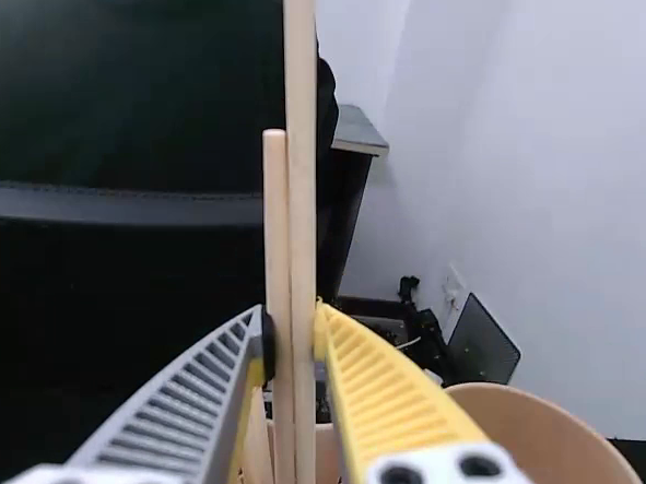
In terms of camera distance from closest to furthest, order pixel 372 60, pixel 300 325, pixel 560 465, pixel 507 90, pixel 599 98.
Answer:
1. pixel 300 325
2. pixel 560 465
3. pixel 599 98
4. pixel 507 90
5. pixel 372 60

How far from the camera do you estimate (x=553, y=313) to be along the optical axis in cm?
96.7

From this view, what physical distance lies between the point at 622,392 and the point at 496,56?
80.3 centimetres

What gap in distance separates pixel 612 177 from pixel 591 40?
269 millimetres

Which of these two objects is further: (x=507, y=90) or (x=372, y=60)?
(x=372, y=60)

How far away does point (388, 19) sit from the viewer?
135.3cm

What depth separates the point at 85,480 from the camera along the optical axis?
2.76 inches

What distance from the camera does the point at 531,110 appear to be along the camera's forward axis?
3.517ft

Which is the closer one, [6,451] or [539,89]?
[6,451]

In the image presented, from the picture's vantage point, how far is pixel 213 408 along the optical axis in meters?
0.091

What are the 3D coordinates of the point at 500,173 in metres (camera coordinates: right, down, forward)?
(0.412, -0.161, 1.168)

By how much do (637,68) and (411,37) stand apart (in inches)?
25.26

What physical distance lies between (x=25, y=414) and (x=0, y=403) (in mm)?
22

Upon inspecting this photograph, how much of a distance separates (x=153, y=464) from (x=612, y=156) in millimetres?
962

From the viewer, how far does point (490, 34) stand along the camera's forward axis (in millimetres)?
1239

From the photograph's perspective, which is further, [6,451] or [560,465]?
[6,451]

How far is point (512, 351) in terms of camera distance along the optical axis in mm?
1083

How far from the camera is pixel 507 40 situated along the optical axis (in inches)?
46.29

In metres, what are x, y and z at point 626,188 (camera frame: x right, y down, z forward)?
(0.500, -0.088, 0.832)

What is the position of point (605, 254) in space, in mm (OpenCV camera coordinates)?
(482, 20, 865)

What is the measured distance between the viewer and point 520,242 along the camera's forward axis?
1.081m

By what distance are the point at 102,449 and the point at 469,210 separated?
127.2 centimetres

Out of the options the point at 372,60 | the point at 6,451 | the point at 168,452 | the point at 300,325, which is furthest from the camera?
the point at 372,60
